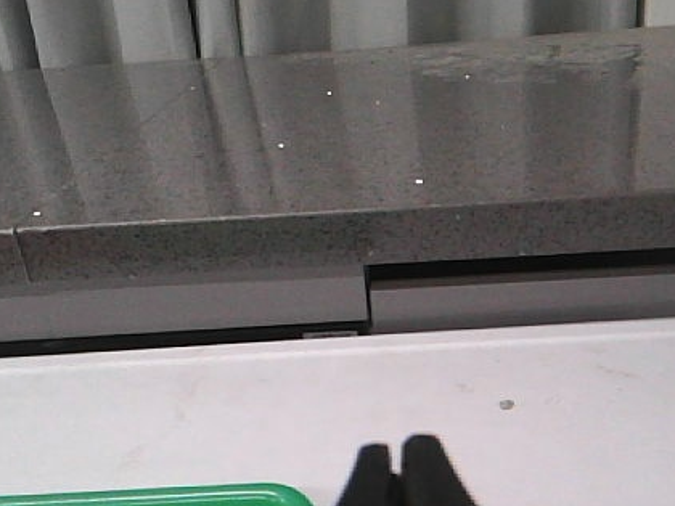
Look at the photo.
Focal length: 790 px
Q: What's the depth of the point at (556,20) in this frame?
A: Around 106.4 cm
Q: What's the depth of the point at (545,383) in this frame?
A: Around 48.3 cm
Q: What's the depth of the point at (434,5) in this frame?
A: Around 108.1 cm
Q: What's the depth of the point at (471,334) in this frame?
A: Around 54.5 cm
